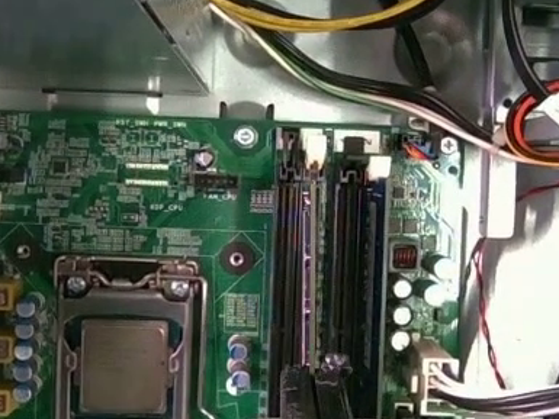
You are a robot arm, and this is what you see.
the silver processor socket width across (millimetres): 31
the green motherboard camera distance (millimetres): 204
